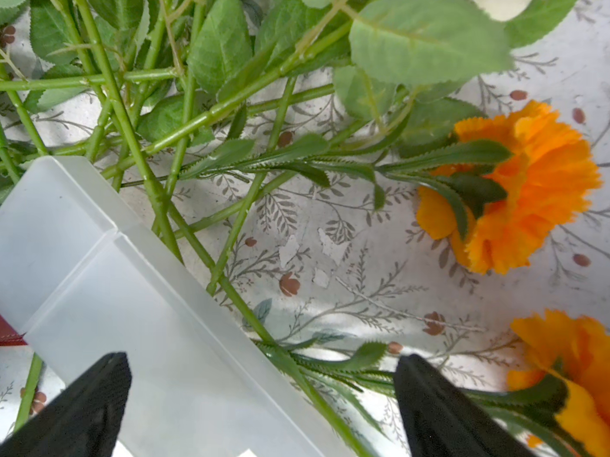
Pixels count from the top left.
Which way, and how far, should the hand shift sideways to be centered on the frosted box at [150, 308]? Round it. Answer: It's 2 inches left.
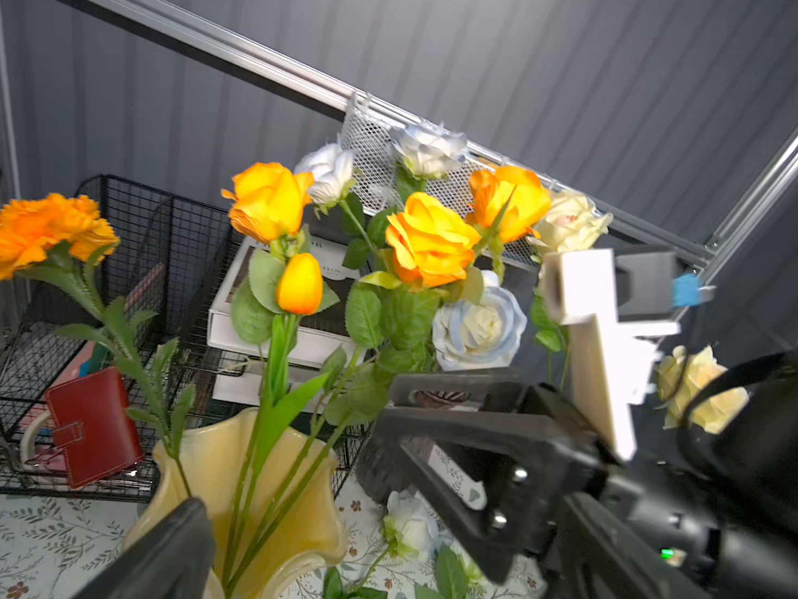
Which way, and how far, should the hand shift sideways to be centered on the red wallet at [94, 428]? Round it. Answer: It's 12 inches left.
